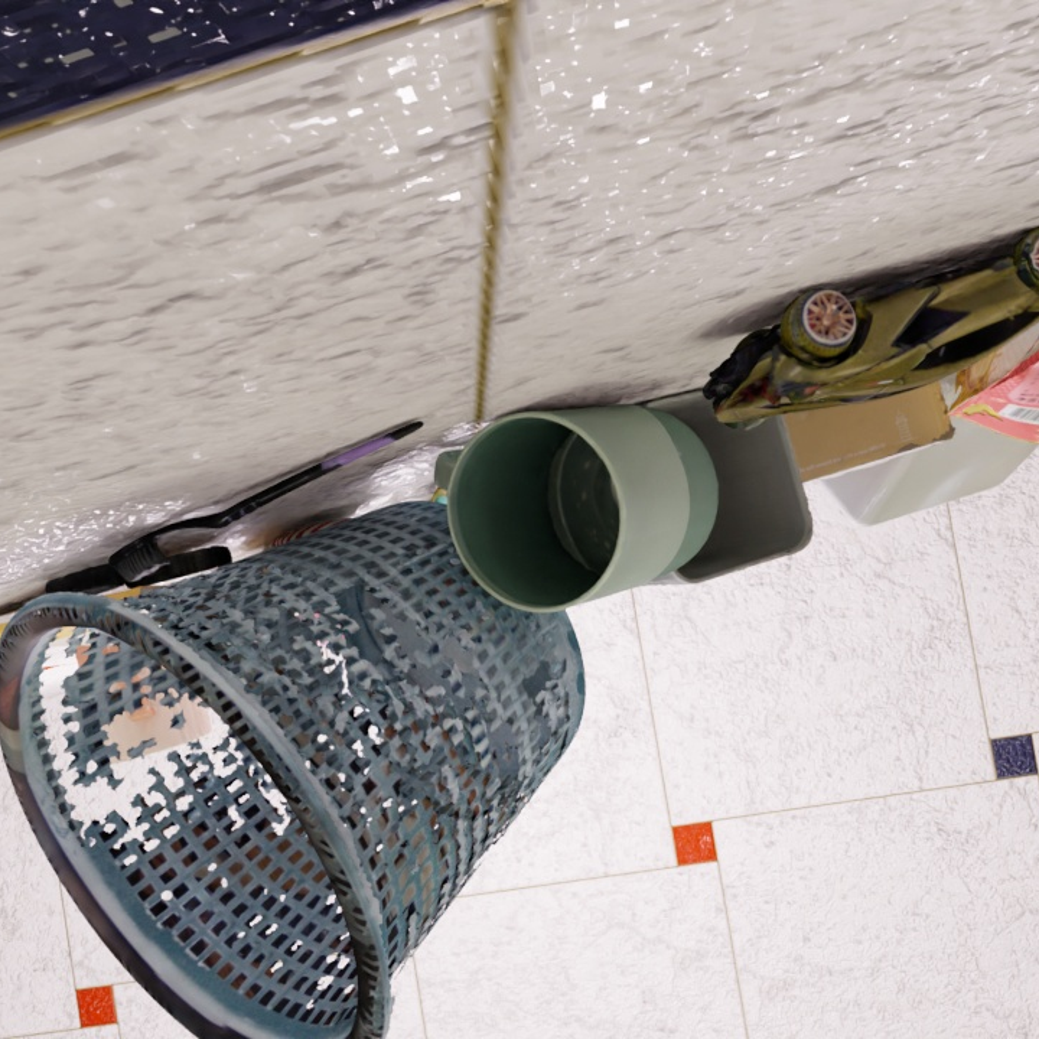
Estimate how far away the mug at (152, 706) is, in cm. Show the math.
Edges: (106, 740), (205, 707)
True size ≈ 7.5 cm
Size in pixels = √((205 − 106)² + (740 − 707)²) = 104 px
Focal length ≈ 1320 px
Distance from the camera = focal length × true size ÷ size in pixels = 1320 × 7.5 ÷ 104 = 95.2 cm
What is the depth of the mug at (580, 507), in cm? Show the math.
Edges: (446, 504), (718, 504)
True size ≈ 11.9 cm
Size in pixels = 718 − 446 = 272 px
Distance from the camera = focal length × true size ÷ size in pixels = 1320 × 11.9 ÷ 272 = 57.8 cm
